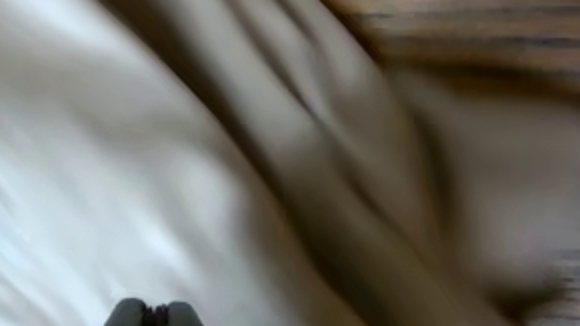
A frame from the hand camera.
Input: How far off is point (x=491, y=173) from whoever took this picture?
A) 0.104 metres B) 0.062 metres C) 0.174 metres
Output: C)
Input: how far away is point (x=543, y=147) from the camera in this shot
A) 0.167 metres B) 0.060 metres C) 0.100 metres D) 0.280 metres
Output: A)
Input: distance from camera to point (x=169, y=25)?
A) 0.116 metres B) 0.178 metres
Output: B)
